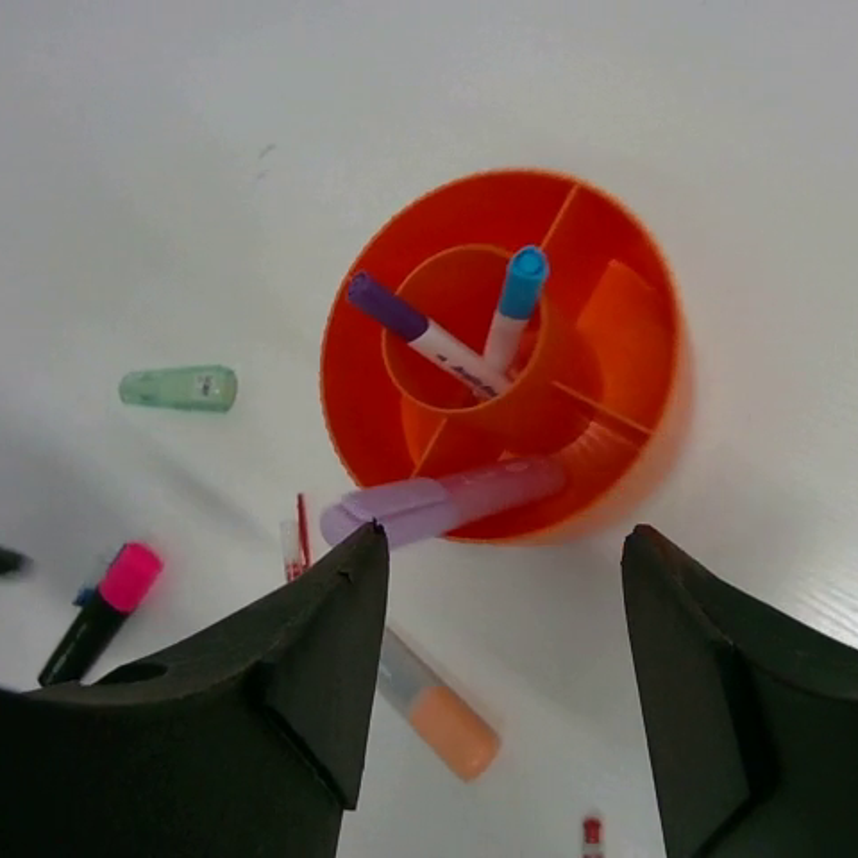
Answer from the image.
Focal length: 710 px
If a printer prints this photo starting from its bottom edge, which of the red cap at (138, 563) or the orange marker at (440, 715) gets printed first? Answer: the orange marker
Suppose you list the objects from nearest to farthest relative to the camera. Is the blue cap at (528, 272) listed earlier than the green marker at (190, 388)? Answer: yes
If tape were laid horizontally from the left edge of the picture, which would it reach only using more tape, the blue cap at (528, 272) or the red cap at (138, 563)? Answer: the blue cap
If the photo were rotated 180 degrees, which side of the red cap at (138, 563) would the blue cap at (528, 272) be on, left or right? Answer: left
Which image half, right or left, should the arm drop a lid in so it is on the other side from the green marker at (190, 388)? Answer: right
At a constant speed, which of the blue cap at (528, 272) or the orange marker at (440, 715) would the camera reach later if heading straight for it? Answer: the orange marker
